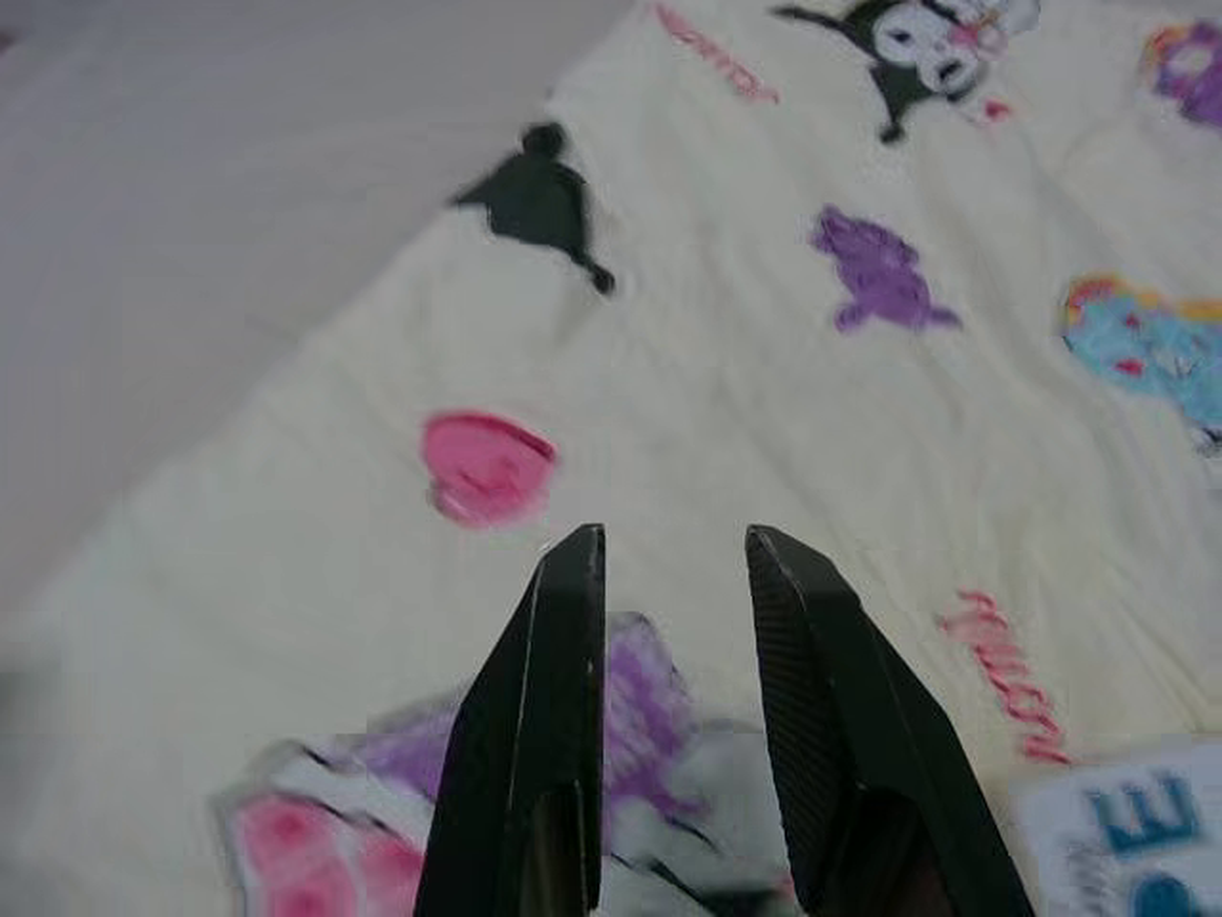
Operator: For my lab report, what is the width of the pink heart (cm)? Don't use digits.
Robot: six centimetres
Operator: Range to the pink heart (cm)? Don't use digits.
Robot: thirty-seven centimetres
